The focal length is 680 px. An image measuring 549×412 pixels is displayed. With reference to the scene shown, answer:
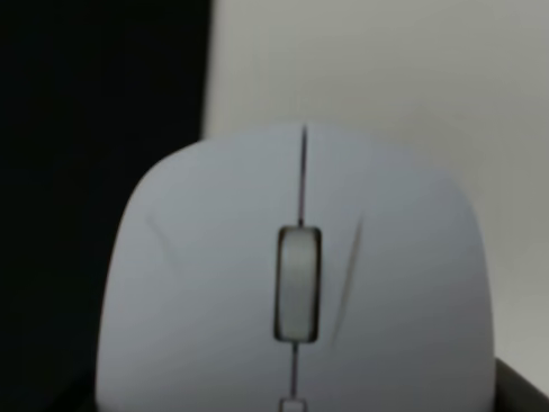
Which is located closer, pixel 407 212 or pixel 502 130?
pixel 407 212

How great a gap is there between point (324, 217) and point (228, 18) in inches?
4.03

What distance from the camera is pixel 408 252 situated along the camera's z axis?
0.10 meters

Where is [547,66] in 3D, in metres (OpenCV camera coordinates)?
(0.072, -0.037, 0.185)

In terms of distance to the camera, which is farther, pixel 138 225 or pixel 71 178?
pixel 71 178

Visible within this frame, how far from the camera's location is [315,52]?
187 millimetres

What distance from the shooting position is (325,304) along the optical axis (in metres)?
0.10

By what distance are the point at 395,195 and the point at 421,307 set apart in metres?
0.02

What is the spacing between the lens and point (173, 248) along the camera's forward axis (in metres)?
0.10

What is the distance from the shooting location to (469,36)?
184 millimetres

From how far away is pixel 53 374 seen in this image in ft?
0.68

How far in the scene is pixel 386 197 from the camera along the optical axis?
4.00 inches

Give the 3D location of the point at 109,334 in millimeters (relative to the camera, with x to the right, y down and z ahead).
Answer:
(-25, 19, 102)

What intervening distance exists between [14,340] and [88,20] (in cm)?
9.6

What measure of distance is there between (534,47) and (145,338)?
0.14m

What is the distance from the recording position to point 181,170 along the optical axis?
0.10 m

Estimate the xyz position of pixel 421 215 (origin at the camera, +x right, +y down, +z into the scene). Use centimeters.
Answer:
(2.2, 0.1, 10.2)

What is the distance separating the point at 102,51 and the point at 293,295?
0.382 ft

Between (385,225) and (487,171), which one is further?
(487,171)

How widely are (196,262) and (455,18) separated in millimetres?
117

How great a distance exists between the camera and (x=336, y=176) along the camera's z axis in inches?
4.01
